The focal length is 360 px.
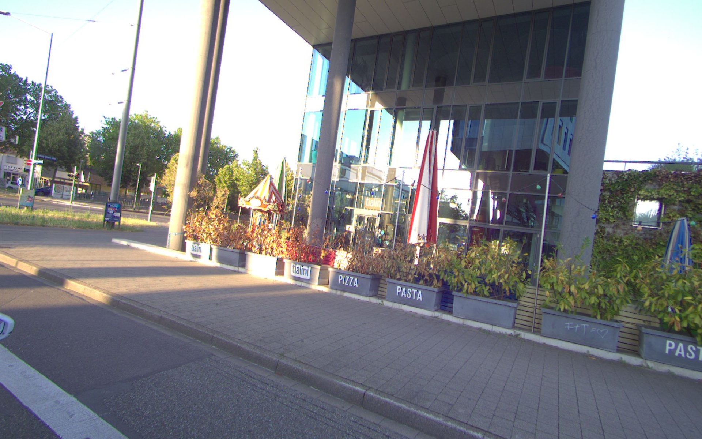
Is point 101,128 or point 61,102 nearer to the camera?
point 61,102

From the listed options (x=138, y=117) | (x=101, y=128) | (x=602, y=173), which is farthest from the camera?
(x=138, y=117)

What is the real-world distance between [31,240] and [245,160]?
21.3 metres

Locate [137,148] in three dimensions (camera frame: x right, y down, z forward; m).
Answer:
(-34.14, -12.37, 57.29)

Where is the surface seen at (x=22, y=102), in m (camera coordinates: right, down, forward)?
(-47.33, -17.55, 51.81)

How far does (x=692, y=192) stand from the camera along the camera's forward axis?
15.1 meters

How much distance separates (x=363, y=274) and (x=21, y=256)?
7111 millimetres

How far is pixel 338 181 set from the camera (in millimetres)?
18014

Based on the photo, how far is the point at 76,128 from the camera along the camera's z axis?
50939mm

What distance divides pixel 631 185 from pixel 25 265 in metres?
20.9

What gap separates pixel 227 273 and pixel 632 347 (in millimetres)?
7849

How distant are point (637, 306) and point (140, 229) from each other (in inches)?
785

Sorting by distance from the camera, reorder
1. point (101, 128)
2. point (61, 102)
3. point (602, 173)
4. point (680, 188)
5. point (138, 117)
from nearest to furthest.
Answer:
point (602, 173), point (680, 188), point (61, 102), point (101, 128), point (138, 117)

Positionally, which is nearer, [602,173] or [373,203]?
[602,173]

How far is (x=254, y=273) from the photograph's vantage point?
8715 millimetres

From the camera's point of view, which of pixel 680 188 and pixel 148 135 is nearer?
pixel 680 188

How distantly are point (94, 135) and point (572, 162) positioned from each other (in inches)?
2896

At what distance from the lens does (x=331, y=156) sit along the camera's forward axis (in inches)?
471

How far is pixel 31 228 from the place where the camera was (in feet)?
44.0

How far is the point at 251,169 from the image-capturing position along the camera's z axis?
3089 centimetres

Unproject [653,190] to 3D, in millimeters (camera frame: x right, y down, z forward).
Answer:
(13228, -1648, 15874)

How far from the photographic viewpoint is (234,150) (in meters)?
77.4

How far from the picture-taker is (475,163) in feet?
48.4
